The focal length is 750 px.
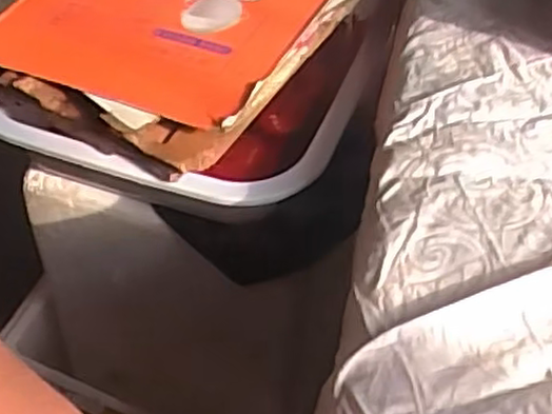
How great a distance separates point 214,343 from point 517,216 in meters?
0.342

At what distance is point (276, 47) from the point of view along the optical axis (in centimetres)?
53.5

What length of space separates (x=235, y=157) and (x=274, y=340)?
0.163 meters

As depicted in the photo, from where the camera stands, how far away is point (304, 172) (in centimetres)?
53.1

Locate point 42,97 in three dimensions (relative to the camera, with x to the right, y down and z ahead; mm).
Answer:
(-173, -82, 534)

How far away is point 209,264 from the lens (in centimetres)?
59.5

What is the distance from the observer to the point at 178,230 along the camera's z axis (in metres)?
0.599

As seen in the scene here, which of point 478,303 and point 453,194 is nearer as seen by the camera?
point 478,303

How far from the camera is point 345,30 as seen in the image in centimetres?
70.2

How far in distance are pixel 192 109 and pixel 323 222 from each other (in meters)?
0.137

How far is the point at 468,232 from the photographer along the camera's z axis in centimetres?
41.1

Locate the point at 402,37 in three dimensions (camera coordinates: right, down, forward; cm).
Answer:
(8.8, -12.2, 56.4)

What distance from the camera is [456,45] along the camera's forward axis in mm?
527

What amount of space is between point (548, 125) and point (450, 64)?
0.079 m

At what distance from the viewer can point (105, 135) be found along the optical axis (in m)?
0.518

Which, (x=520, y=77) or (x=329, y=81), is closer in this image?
(x=520, y=77)

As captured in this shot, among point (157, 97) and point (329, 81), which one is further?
point (329, 81)

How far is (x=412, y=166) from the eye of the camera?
17.62 inches

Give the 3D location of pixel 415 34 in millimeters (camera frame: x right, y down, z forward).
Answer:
(94, -120, 547)

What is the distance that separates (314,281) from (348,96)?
0.141 metres

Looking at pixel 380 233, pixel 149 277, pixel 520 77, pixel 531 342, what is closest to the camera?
pixel 531 342

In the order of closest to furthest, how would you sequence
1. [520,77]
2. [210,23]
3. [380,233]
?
[380,233] → [520,77] → [210,23]

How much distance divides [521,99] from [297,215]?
174 mm
